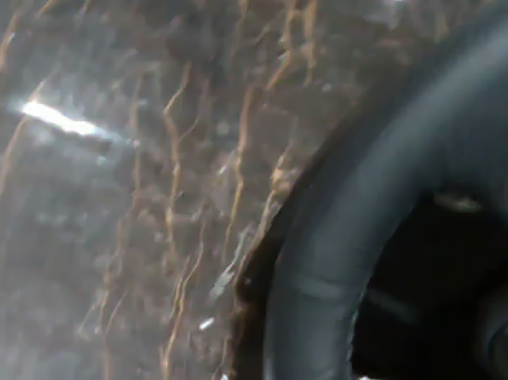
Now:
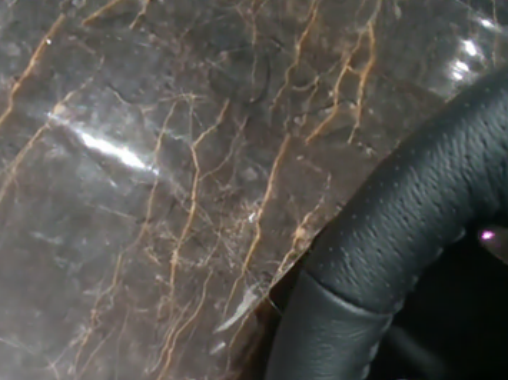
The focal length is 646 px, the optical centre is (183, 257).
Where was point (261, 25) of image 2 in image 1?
out of view
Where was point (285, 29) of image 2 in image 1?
out of view
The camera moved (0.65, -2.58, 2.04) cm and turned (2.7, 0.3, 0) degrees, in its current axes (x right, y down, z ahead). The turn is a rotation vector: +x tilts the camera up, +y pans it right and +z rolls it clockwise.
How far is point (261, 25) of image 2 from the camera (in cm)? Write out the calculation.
In image 1: out of view, so can't triangulate
Estimated depth ≈ 41.2 cm
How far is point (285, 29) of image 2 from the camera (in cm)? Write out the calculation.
In image 1: out of view, so can't triangulate
Estimated depth ≈ 41.6 cm
